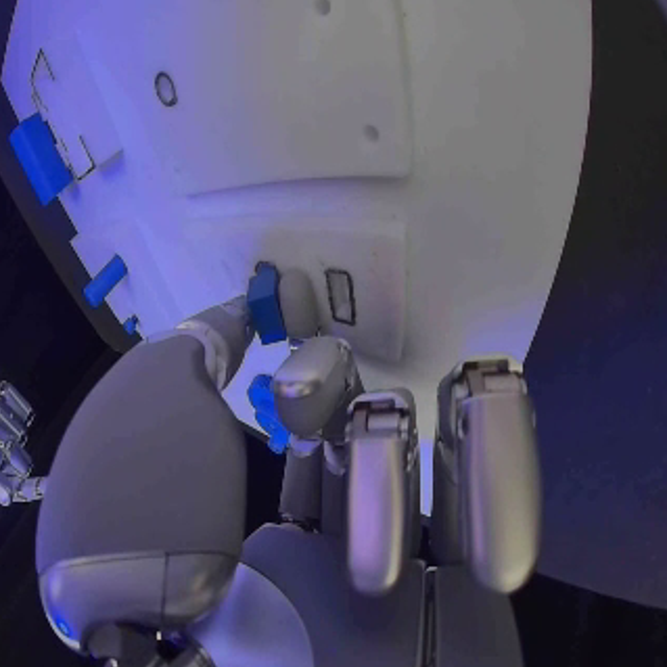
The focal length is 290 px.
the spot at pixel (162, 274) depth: 18 centimeters.
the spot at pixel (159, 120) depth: 10 centimeters.
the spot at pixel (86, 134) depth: 10 centimeters.
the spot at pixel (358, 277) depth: 11 centimeters.
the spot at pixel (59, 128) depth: 11 centimeters.
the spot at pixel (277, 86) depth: 8 centimeters.
